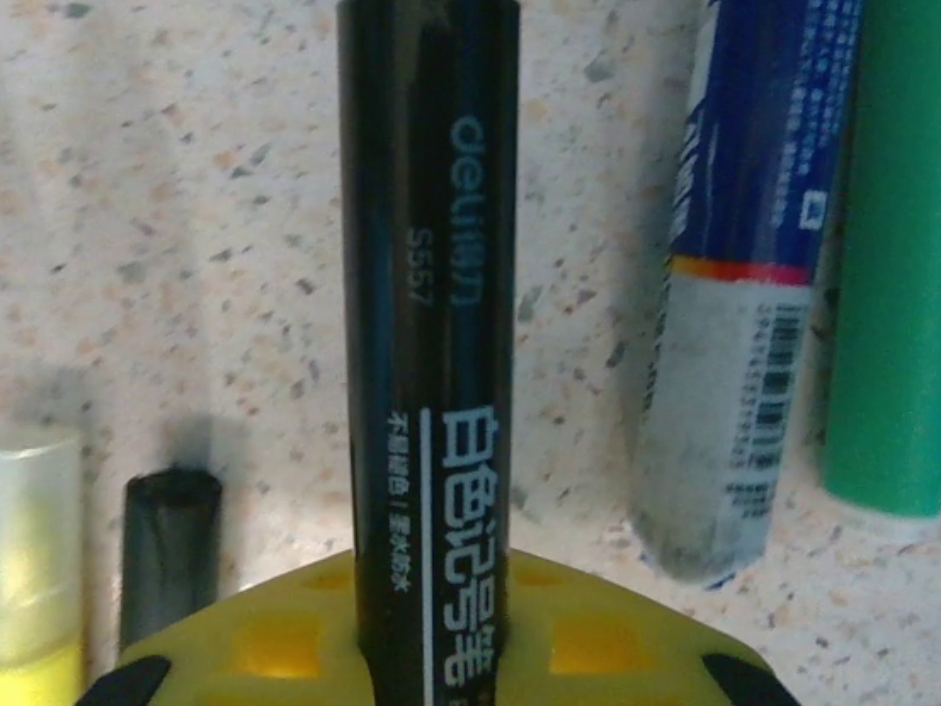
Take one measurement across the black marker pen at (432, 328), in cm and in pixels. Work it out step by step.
Real size ≈ 1.4 cm
Endpoints: (346, 328), (513, 328)
Apparent size = 513 - 346 = 167 px
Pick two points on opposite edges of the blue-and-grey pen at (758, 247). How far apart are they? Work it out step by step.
Real size ≈ 1.9 cm
Endpoints: (671, 234), (819, 257)
Apparent size = √((819 - 671)² + (257 - 234)²) = 150 px
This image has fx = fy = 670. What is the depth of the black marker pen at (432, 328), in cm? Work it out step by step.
Distance from the camera = focal length · real size / apparent size = 670 · 1.4 / 167 = 5.6 cm
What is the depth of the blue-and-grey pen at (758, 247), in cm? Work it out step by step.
Distance from the camera = focal length · real size / apparent size = 670 · 1.9 / 150 = 8.5 cm
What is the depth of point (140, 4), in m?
0.10
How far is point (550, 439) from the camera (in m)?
0.11
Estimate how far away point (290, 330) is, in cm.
10.6
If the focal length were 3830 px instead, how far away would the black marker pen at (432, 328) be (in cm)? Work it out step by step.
Distance from the camera = focal length · real size / apparent size = 3830 · 1.4 / 167 = 32.1 cm
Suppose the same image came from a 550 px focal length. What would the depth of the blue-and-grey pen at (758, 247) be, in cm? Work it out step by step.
Distance from the camera = focal length · real size / apparent size = 550 · 1.9 / 150 = 7.0 cm
